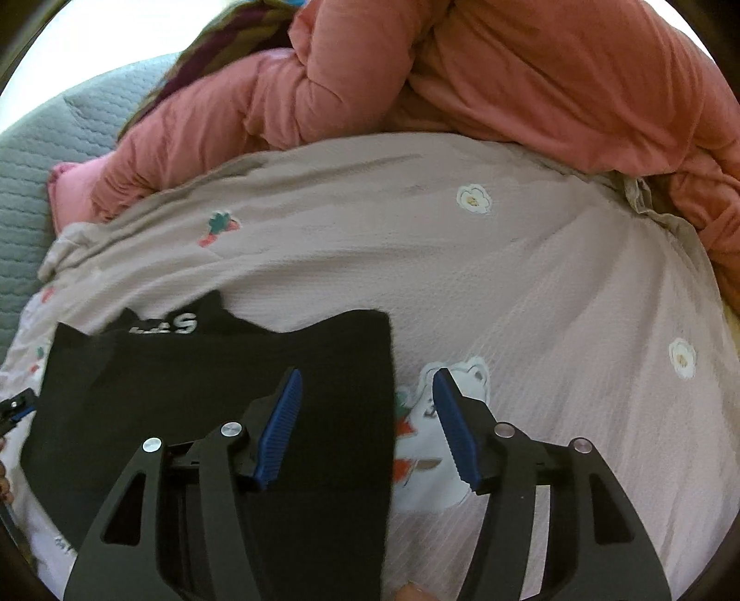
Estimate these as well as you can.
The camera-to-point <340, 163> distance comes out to 31 cm.
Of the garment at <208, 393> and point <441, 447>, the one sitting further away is the garment at <208, 393>.
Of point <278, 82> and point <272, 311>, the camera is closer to point <272, 311>.
